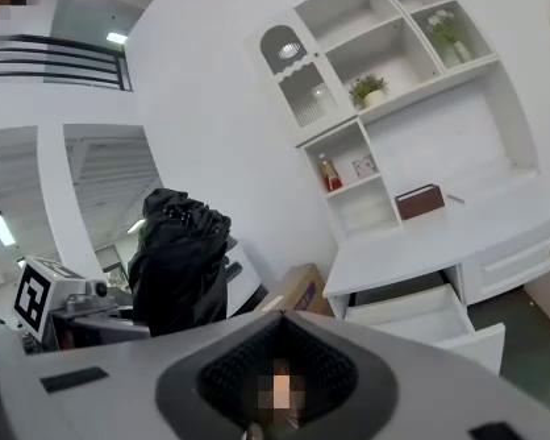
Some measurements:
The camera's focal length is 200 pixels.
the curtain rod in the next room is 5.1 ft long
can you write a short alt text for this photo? a tilted view of a white desk and shelf unit with a drawer pulled out, next to something covered in black material.
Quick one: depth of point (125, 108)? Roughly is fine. Point (125, 108) sits about 157 centimetres away.
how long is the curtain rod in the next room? 5.1 ft
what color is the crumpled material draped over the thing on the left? black
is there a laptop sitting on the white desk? no, there isn't
